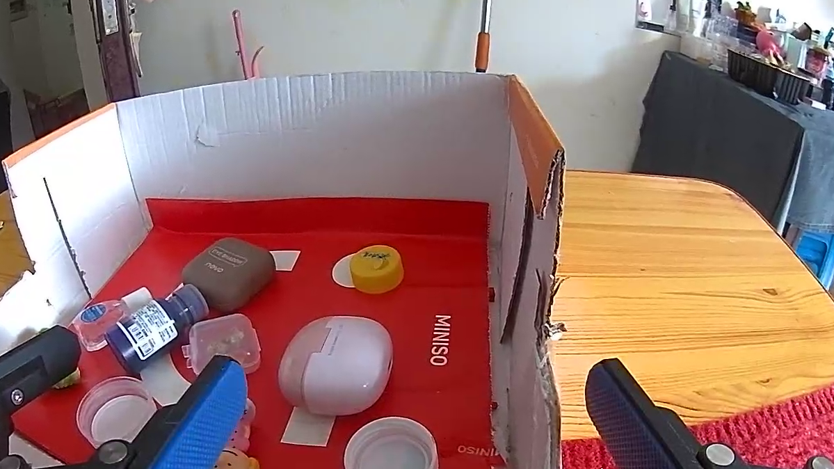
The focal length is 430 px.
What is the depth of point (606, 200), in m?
0.335
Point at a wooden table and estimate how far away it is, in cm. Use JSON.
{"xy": [681, 275], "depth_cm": 25.4}
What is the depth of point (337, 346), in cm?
17.1
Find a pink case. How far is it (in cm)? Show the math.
Position in the image: (337, 363)
Opposite edges: (278, 366), (391, 366)
Size in the image = 391 - 278 = 113 px
Real size ≈ 4.8 cm
Distance from the camera = focal length * real size / size in the image = 430 * 4.8 / 113 = 18.3 cm
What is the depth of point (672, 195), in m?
0.347
